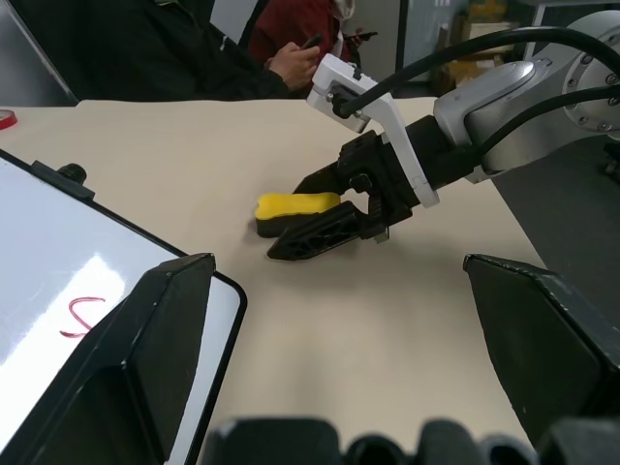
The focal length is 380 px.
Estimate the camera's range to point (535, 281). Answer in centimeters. 7.3
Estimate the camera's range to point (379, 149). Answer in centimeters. 25.6
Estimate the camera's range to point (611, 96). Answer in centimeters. 19.2
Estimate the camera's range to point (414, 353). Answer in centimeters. 23.5
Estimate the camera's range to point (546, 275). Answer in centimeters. 7.4
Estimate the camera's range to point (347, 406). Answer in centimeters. 21.0
